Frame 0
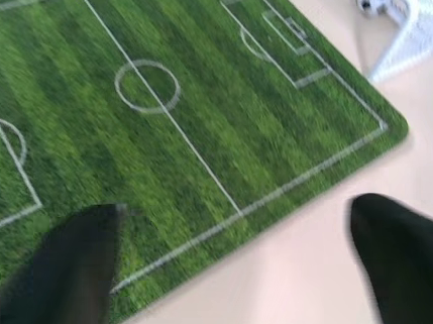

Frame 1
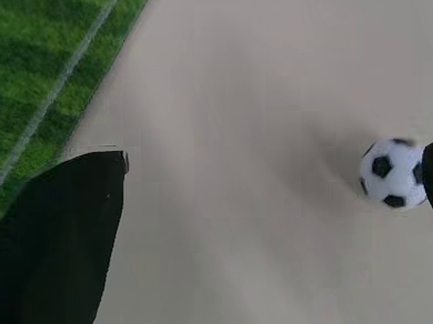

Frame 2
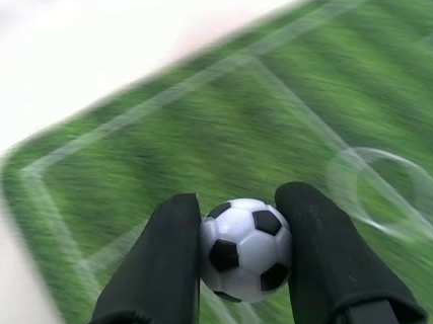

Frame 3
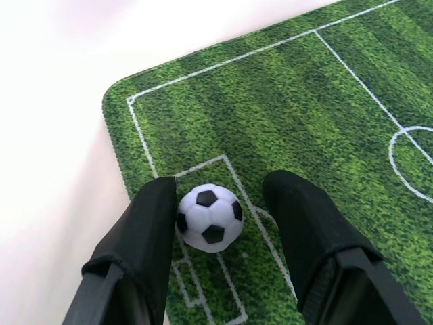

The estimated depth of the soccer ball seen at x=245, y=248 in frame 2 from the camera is 0.08 meters.
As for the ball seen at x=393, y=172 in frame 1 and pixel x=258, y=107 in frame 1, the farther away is pixel x=258, y=107 in frame 1.
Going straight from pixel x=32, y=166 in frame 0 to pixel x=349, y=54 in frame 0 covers 0.20 meters.
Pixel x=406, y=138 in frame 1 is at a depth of 0.15 meters.
